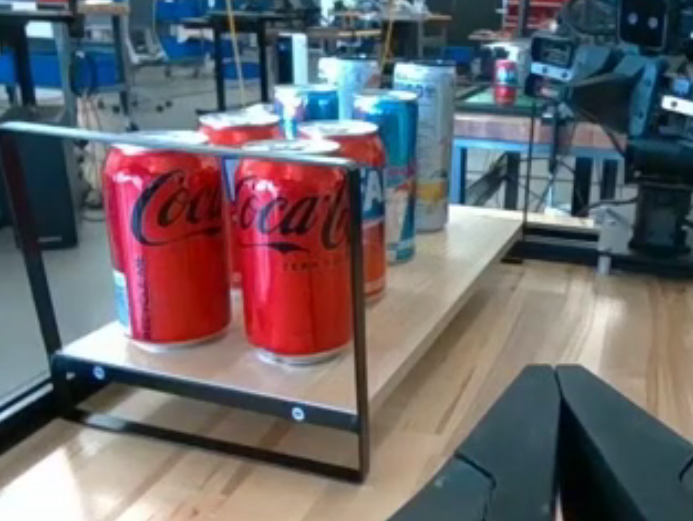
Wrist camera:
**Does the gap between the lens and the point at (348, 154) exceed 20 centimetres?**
yes

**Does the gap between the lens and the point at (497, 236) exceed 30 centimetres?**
yes

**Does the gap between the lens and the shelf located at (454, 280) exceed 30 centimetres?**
yes

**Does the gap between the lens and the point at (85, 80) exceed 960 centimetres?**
no

